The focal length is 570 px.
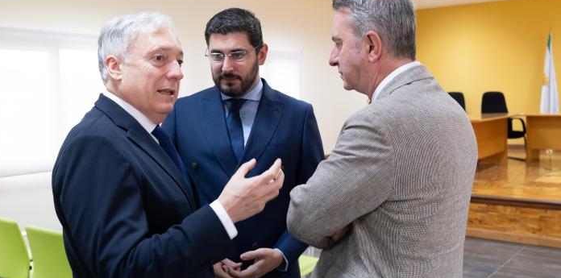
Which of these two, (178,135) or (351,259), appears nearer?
(351,259)

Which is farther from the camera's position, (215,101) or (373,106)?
(215,101)

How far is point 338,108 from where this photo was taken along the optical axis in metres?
10.2

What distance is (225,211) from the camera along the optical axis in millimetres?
1257

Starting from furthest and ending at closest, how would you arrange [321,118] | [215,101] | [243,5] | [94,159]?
[321,118] > [243,5] > [215,101] > [94,159]

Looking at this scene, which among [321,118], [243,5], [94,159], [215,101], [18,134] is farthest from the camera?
[321,118]

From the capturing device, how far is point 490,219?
5.88 meters

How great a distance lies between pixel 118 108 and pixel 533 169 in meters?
7.95

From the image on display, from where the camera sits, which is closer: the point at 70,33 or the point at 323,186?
the point at 323,186

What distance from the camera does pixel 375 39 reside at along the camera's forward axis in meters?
1.33

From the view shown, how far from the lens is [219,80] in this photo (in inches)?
77.3

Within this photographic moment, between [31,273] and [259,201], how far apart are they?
2.53 meters

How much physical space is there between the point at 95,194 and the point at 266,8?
7.57 meters

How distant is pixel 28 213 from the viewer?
5.52 metres

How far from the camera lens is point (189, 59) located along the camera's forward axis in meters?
7.20

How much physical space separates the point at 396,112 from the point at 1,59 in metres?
4.85

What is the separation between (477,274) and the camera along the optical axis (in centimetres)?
467

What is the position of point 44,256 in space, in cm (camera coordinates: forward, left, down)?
(297, 119, 59)

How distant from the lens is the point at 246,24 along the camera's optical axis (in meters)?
1.95

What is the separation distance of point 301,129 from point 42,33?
4.29 meters

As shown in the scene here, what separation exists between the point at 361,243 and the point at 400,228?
96 millimetres

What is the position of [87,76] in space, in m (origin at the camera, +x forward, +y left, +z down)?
(5.94, 1.98, -0.64)

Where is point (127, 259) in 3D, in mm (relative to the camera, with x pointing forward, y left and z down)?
(1157, 302, 239)
